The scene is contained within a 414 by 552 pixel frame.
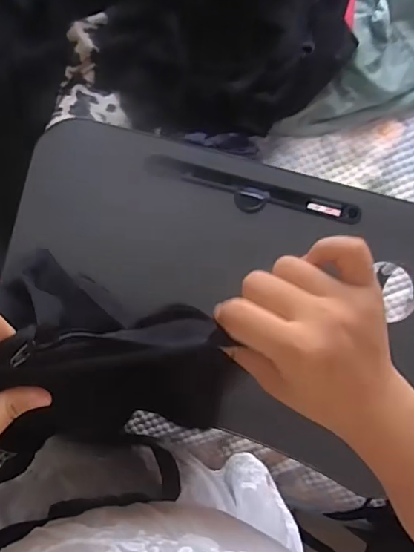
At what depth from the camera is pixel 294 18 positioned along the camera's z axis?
97.7cm

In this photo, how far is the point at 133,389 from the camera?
615 millimetres

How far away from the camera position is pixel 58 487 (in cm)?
39.6

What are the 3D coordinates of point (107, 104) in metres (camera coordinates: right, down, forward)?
(-0.182, -0.270, 0.825)

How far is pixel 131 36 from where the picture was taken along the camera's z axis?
0.826 meters

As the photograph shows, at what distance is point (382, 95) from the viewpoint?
104.0 cm

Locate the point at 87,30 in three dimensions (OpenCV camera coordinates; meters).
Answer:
(-0.204, -0.369, 0.790)

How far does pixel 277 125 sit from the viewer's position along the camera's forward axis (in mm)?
1033

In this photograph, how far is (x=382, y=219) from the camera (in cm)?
73.3

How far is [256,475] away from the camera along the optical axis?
497 millimetres

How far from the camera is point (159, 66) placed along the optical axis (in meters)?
0.839
